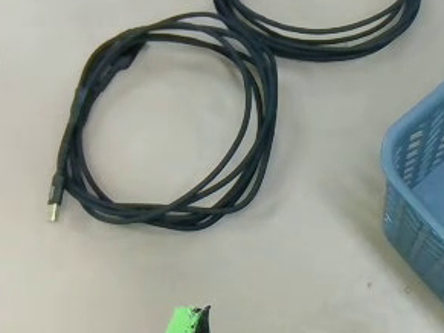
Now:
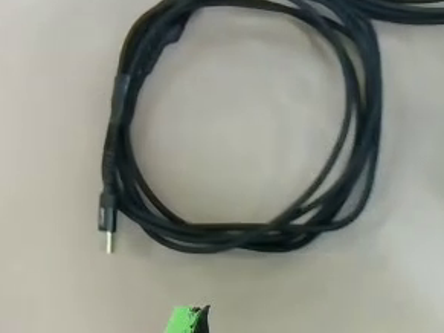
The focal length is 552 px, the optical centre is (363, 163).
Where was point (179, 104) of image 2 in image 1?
[123, 115]
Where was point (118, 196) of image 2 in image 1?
[66, 178]
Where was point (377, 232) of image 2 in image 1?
[268, 220]
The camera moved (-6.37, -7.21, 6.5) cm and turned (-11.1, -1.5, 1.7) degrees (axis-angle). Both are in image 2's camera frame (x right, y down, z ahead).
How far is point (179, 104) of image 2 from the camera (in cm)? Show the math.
Match in image 1: (123, 115)
Lens distortion: too large to triangulate
Depth ≈ 32.1 cm
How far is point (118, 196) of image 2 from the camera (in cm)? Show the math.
Match in image 1: (66, 178)
Lens distortion: too large to triangulate
Depth ≈ 29.6 cm
